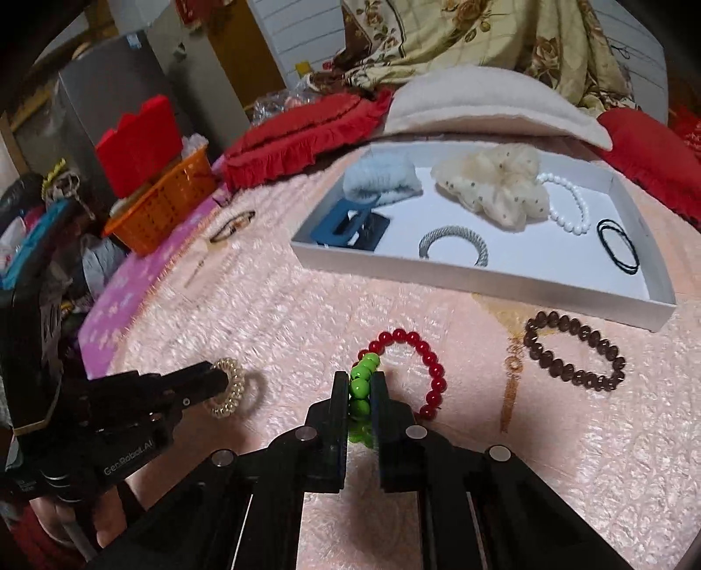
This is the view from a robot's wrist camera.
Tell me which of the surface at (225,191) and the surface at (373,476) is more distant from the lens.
surface at (225,191)

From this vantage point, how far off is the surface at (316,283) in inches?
9.5

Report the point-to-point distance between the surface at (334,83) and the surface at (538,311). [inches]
38.7

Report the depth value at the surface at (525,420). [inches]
4.9

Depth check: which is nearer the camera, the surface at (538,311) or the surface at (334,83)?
surface at (538,311)

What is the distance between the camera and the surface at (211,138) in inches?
51.8

